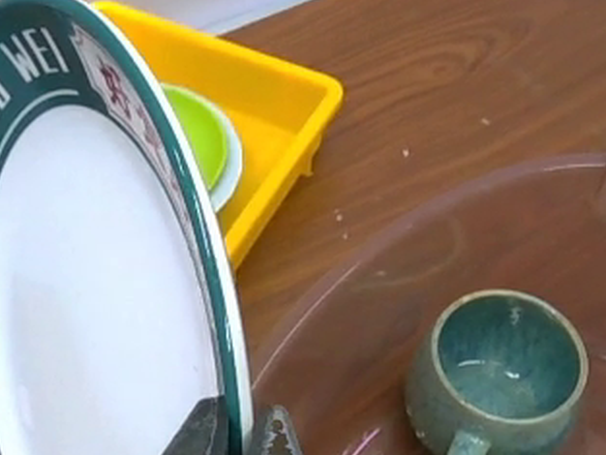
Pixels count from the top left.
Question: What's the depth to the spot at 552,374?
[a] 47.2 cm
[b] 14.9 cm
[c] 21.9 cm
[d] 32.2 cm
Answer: [a]

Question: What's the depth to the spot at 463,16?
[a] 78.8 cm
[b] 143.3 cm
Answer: [a]

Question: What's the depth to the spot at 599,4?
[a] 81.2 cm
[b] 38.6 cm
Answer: [a]

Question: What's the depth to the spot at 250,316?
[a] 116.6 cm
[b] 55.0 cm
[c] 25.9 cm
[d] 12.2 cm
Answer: [b]

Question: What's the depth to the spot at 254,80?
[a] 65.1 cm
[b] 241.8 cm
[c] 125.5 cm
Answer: [a]

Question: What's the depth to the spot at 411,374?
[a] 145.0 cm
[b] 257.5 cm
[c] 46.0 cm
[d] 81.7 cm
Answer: [c]

